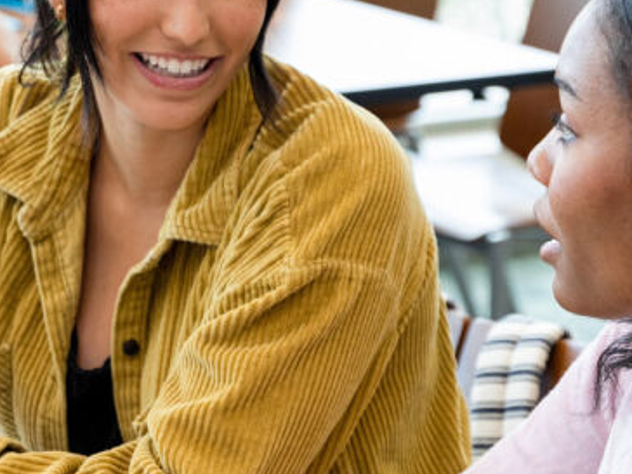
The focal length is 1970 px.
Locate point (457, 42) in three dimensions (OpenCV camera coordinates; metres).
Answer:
(0.23, -0.32, 3.29)

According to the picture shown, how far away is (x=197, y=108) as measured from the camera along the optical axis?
5.27 feet

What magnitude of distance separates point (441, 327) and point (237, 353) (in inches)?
10.6

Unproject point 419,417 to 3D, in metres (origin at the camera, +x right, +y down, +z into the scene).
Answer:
(0.08, 0.15, 1.64)

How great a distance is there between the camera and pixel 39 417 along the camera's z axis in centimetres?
169

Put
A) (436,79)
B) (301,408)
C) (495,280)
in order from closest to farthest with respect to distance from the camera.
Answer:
(301,408), (436,79), (495,280)

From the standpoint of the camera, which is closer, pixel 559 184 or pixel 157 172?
pixel 559 184

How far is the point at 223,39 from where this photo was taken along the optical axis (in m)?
1.59

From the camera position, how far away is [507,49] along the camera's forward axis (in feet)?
10.7

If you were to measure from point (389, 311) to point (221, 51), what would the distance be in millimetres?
259

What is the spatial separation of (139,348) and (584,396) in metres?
0.41

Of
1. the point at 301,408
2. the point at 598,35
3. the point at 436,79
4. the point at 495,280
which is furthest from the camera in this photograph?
the point at 495,280

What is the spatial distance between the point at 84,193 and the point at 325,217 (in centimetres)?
26

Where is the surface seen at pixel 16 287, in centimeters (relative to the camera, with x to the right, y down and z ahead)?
(-26, 4, 168)

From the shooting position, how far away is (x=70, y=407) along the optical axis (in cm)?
168

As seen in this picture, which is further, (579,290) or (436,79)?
(436,79)

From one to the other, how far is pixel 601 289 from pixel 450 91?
178cm

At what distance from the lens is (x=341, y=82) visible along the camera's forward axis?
2940mm

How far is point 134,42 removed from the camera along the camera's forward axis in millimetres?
1590

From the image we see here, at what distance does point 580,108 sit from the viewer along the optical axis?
1.23m

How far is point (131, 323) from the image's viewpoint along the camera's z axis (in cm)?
163

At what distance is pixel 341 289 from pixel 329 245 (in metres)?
0.04
